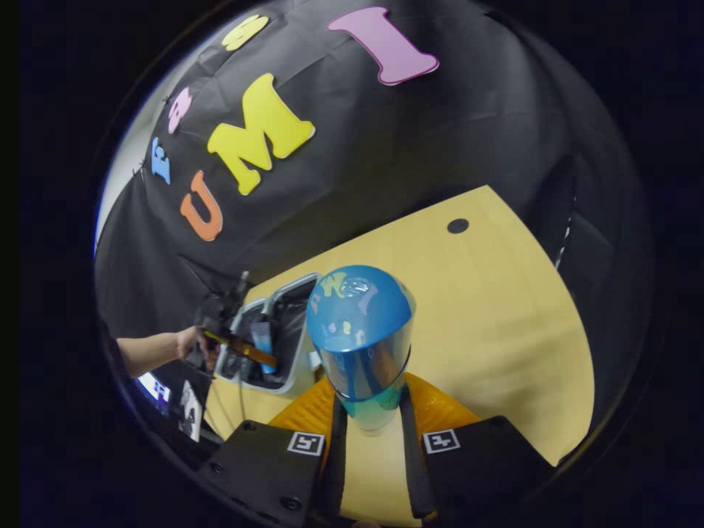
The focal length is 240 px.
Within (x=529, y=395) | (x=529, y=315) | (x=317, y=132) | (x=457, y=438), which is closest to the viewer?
(x=457, y=438)

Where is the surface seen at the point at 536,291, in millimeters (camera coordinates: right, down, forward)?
(326, 46, 335)

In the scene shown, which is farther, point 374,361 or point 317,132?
point 317,132

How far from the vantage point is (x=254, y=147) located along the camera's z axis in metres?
0.603

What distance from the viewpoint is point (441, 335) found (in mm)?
390

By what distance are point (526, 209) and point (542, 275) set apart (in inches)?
18.70

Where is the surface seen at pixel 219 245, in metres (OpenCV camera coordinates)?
(-0.533, -0.098, 0.868)

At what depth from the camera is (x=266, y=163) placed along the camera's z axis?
64.3 centimetres

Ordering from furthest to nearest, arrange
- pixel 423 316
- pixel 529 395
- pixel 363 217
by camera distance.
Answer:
1. pixel 363 217
2. pixel 423 316
3. pixel 529 395

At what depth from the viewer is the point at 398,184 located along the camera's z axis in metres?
0.673

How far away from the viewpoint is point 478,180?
625 millimetres

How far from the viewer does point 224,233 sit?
82.5 cm

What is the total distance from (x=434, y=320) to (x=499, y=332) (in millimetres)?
129

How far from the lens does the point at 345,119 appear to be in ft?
1.752

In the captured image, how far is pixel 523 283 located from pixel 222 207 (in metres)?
0.898

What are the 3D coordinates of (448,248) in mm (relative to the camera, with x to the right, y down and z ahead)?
(225, -46, 534)

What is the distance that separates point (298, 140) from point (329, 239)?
1.311 feet

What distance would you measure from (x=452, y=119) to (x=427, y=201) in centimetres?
30.5

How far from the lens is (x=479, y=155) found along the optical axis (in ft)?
1.851

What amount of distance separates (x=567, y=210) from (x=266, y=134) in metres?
1.070

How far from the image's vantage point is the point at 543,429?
0.167 m

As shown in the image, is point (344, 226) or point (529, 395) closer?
point (529, 395)

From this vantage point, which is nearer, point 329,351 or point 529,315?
point 329,351
